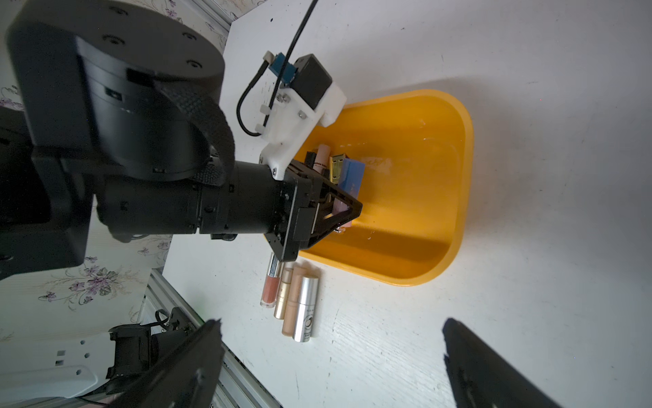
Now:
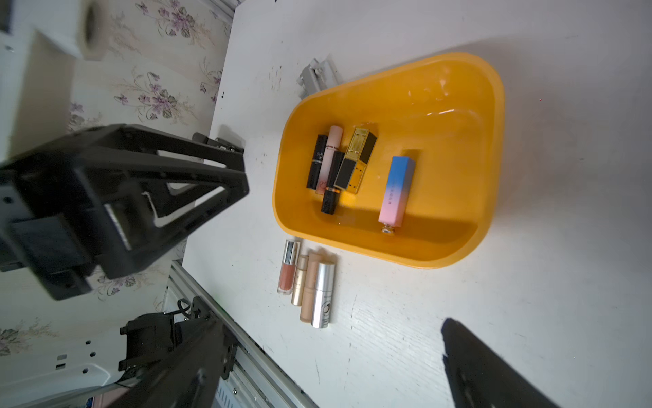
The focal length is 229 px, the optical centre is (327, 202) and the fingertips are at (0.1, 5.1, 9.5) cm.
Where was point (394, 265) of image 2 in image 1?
[374, 282]
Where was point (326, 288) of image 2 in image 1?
[309, 302]
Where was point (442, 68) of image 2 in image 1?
[420, 102]
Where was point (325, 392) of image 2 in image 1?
[303, 407]
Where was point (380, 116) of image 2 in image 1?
[365, 139]
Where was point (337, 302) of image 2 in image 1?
[319, 316]
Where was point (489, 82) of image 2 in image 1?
[460, 116]
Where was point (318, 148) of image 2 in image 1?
[307, 164]
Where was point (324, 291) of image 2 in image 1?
[307, 305]
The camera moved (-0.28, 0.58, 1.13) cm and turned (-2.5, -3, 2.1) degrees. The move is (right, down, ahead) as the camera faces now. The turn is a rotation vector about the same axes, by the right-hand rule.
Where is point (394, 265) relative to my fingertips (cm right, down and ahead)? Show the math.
In image 1: (374, 282)
Lens distortion: small
Corrected for the turn = (374, 282) rotated by (2.5, 3, -2.1) degrees = (389, 270)
Shift in x = 389 - 394 = -5 px, too small to triangulate
Depth by eye ≈ 25.5 cm
Right of the camera ≈ 7.4 cm
Down from the camera ≈ 6.5 cm
Offset = (right, down, depth) - fingertips = (7.4, 6.5, 25.5) - (0.1, 5.1, 9.5) = (7.3, 1.4, 16.0) cm
Between the fingers? no
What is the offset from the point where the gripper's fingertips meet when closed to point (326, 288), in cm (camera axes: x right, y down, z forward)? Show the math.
In image 1: (309, 302)
Lens distortion: small
Corrected for the turn = (309, 302) rotated by (2.5, 3, -2.1) degrees = (325, 290)
Shift in y = 290 - 288 = 2 px, too small to triangulate
Depth by eye ≈ 28.8 cm
Right of the camera ≈ -0.1 cm
Down from the camera ≈ 10.1 cm
Offset = (right, down, depth) - fingertips = (-0.1, 10.1, 28.8) - (0.1, 5.1, 9.5) = (-0.2, 5.0, 19.3) cm
Between the fingers? no
